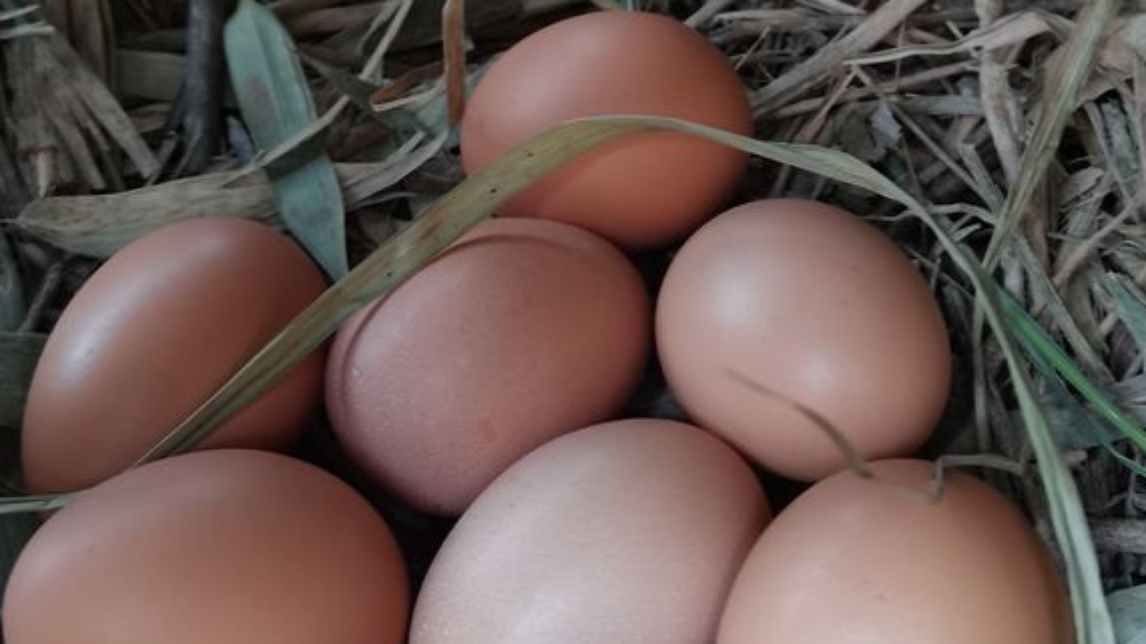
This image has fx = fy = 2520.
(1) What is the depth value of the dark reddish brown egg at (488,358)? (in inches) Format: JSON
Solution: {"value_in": 13.5}
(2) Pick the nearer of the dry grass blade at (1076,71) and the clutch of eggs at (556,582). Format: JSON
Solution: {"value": "clutch of eggs"}
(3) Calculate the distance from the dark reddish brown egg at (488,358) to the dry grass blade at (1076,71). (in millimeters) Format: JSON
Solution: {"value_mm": 100}
